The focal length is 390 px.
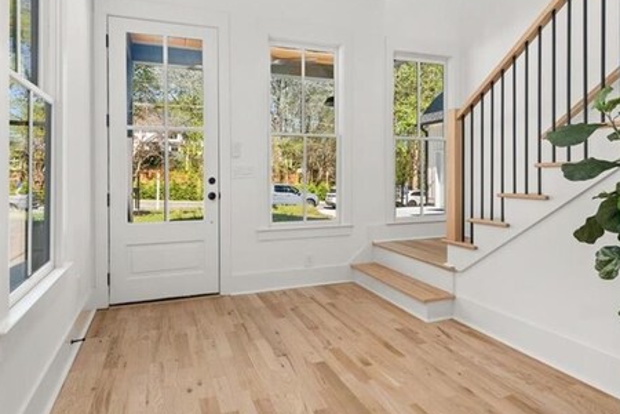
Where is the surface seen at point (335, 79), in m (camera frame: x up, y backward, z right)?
(1.30, -3.94, 0.25)

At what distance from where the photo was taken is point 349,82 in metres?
3.90

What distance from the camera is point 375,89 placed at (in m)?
4.03

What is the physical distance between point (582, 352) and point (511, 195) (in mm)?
910

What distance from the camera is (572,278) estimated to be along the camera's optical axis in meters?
2.25

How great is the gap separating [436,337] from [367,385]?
0.83 m

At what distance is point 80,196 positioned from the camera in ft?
8.62

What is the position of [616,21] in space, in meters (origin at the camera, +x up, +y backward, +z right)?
(1.39, -3.03, 2.27)

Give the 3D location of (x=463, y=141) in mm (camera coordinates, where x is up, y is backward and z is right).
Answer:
(510, -3090, 1167)

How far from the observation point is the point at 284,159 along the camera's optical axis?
3796 millimetres

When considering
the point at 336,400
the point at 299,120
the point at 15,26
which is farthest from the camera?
the point at 299,120

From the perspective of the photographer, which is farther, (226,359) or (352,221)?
(352,221)

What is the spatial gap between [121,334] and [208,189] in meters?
1.36

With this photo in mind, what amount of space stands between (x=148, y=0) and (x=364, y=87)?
2.16m

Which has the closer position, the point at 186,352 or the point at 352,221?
the point at 186,352

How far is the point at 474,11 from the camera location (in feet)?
14.0

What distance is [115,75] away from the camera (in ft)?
10.2

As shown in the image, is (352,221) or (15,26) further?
(352,221)

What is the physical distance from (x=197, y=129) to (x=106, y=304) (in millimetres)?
1650

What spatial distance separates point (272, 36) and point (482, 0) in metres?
2.33

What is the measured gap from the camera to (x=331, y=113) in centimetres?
395

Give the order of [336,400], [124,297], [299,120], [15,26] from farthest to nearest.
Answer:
1. [299,120]
2. [124,297]
3. [336,400]
4. [15,26]

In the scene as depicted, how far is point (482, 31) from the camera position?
4.21 meters
